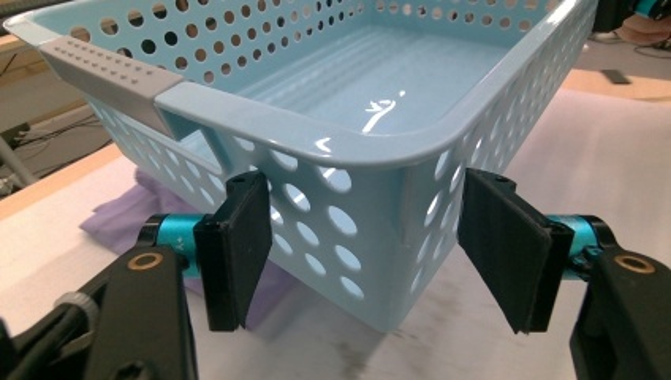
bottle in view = False.
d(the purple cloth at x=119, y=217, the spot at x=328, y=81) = 214 mm.
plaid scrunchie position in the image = Can't see any plaid scrunchie.
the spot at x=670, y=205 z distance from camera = 260 mm.
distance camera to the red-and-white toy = Red-and-white toy not visible.
